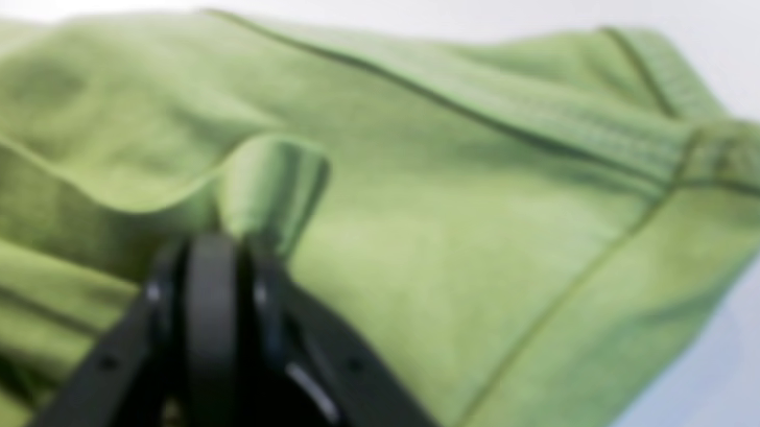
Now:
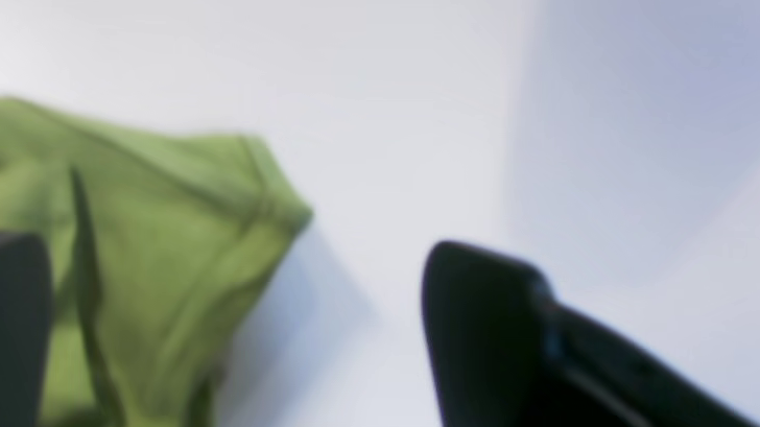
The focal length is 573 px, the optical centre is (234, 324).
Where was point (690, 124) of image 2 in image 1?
out of view
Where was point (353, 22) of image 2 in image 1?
out of view
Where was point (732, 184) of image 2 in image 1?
out of view
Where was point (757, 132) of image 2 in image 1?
out of view
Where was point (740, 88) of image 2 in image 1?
out of view
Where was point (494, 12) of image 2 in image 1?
out of view
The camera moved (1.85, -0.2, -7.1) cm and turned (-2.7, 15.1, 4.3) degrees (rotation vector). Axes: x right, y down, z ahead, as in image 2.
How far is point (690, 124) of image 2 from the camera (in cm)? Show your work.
Match in image 1: out of view, so can't triangulate
Estimated depth: about 20.8 cm
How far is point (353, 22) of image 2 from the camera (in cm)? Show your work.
Match in image 1: out of view, so can't triangulate
Estimated depth: about 21.9 cm
